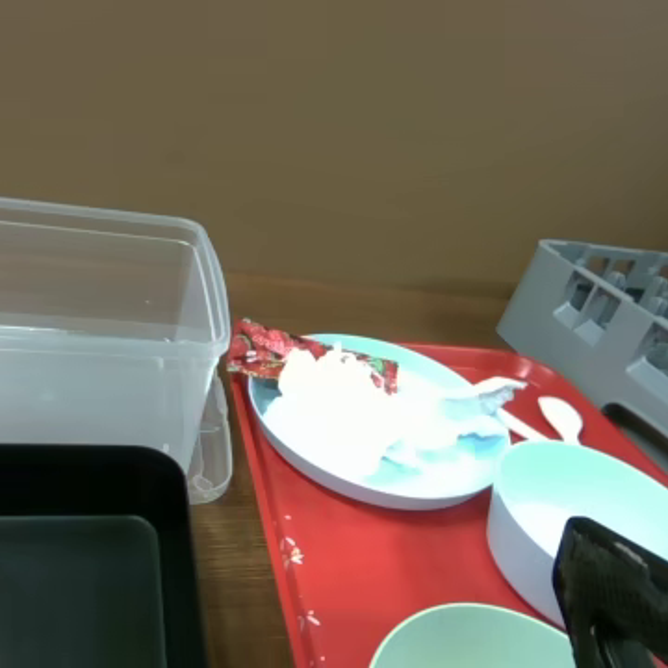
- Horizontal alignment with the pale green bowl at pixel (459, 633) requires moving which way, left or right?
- right
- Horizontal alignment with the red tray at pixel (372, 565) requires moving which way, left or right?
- right
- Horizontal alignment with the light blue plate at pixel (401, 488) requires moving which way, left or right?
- right
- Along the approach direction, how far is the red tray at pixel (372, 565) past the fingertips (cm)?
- 16.5 cm
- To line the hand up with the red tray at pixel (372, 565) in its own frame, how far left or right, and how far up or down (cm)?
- right by 5.5 cm / down by 18.0 cm
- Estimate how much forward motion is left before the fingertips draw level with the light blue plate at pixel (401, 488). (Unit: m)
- 0.225 m
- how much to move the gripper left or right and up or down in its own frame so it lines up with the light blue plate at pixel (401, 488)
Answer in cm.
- right by 8.3 cm / down by 17.9 cm
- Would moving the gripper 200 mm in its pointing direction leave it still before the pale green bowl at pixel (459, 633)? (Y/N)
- N
